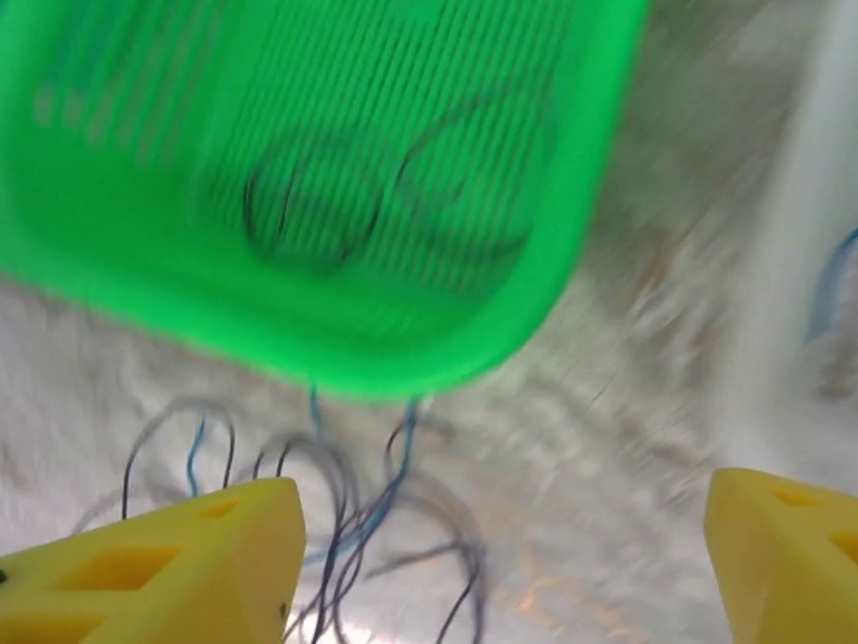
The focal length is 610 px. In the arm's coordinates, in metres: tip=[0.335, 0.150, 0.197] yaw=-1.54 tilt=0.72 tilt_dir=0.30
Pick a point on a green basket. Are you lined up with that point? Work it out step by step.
Green basket: at (307, 129)
Spot straight below the gripper: (595, 453)
Error right in the picture ≈ -0.141 m
Error up in the picture ≈ 0.165 m
Picture right, in the arm's axes = (cos(yaw), sin(yaw)) = (cos(-1.54), sin(-1.54)) = (0.031, -1.000)
Picture up, in the arm's axes = (-sin(yaw), cos(yaw)) = (1.000, 0.031)
Move = error right × picture right + error up × picture up = -0.141 × (0.031, -1.000) + 0.165 × (1.000, 0.031) = (0.161, 0.146) m
New position = tip + move = (0.335, 0.150) + (0.161, 0.146) = (0.496, 0.296) m
Distance to move = √(0.161² + 0.146²) = 0.217 m
Lined up (within 0.02 m)? 0.217 ≥ 0.02, so no
